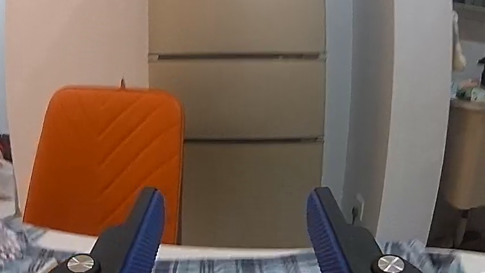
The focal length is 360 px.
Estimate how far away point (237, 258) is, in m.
0.41
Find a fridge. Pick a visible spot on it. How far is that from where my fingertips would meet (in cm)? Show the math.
Where the fingertips would meet: pixel (239, 201), depth ≈ 12.9 cm
Fridge: pixel (237, 0), depth ≈ 99.7 cm
Forward = object depth − fingertip depth = 99.7 − 12.9 = 86.8 cm
Right of the fingertips ≈ 0.3 cm
Down from the fingertips ≈ -33.1 cm
Distance = √(forward² + right² + down²) = √(86.8² + 0.3² + (-33.1)²) = 92.9 cm
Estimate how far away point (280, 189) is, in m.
1.07
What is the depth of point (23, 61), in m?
1.55
